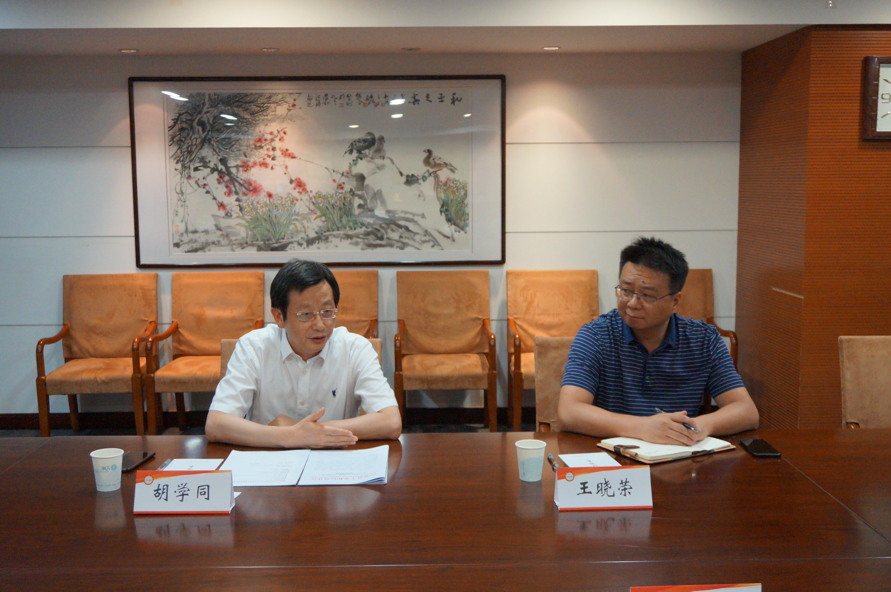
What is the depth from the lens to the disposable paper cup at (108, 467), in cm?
227.6
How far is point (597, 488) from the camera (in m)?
2.107
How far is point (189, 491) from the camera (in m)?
2.151
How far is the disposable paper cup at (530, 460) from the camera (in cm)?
232.7
